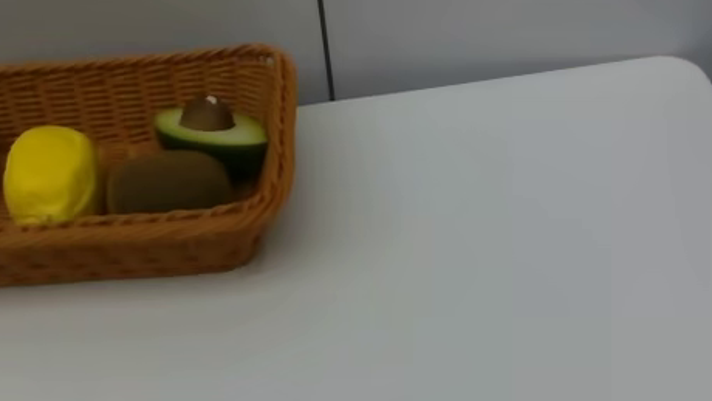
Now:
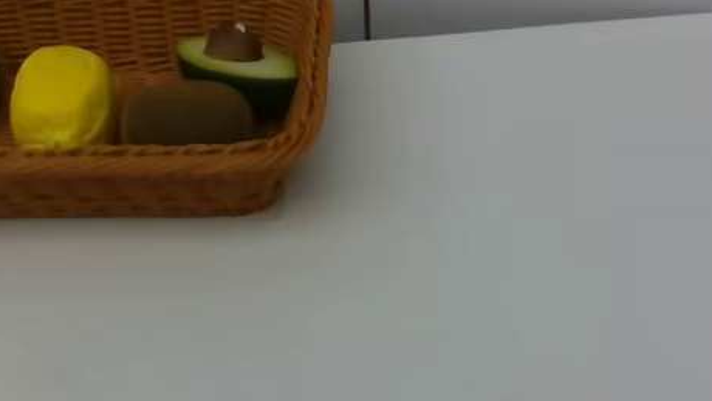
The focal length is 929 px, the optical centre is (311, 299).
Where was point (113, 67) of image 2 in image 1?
[97, 141]
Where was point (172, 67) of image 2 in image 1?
[151, 138]
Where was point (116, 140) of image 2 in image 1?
[104, 210]
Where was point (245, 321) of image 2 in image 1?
[232, 369]
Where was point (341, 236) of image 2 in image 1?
[316, 285]
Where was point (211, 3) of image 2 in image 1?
[184, 77]
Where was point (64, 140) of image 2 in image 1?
[55, 213]
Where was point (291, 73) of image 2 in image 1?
[261, 138]
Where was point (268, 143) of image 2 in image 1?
[244, 205]
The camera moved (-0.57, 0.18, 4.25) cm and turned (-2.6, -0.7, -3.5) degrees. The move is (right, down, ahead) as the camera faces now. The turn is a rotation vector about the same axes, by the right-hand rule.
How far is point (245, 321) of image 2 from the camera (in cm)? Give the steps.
In image 1: (232, 369)
Lens distortion: small
Without the rotation = (232, 369) rotated by (2.6, 0.7, 3.5) degrees = (241, 322)
Parallax in x = 241 − 245 = -4 px, too small to triangulate
Depth ≈ 50.7 cm
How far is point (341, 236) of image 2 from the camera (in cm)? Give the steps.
In image 1: (316, 285)
Lens distortion: small
Without the rotation = (316, 285) rotated by (2.6, 0.7, 3.5) degrees = (330, 243)
Parallax in x = 330 − 341 = -11 px
Pixels from centre = 330 − 311 = 19 px
Depth = (focal length × move right − pixels from centre × move ahead) ÷ parallax = (929 × (-0.57) − 19 × 4.25) ÷ (-11) = (-529.53 − 80.75) ÷ (-11) = -610.28 ÷ (-11) = 55.5 cm
